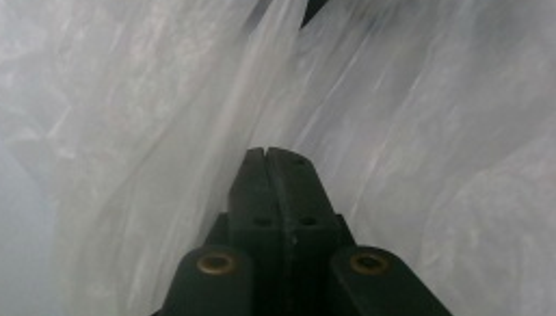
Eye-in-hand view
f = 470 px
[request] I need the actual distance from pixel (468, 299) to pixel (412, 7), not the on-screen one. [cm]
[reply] 8.4 centimetres
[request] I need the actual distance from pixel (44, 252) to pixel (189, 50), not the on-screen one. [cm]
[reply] 6.5 centimetres
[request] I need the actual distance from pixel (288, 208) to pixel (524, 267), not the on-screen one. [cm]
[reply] 6.8 centimetres
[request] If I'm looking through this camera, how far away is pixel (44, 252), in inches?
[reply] 4.3 inches
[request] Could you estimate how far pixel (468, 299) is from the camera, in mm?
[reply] 115 millimetres
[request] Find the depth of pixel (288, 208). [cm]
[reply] 8.4 centimetres
